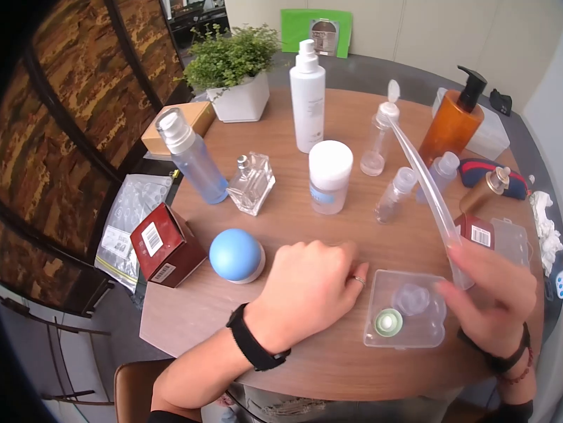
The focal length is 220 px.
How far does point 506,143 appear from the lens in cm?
23.5

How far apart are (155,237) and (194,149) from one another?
11.9 centimetres

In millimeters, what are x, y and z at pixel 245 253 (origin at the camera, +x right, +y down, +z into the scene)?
(-42, 47, 242)

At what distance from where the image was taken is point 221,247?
9.56 inches

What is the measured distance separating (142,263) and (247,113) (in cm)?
30.5

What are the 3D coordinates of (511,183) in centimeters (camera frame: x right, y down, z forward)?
(45.0, -5.9, 23.9)

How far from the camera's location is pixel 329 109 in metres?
0.37

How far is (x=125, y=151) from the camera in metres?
0.89

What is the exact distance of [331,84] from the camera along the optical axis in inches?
66.17

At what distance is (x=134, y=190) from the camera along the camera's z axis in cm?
36.8

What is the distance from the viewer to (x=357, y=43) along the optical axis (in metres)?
3.02

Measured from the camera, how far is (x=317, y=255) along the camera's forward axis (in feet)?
0.62

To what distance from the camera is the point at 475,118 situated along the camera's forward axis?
0.19 meters

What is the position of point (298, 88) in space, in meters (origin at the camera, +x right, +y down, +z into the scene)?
(0.017, -0.160, 0.250)
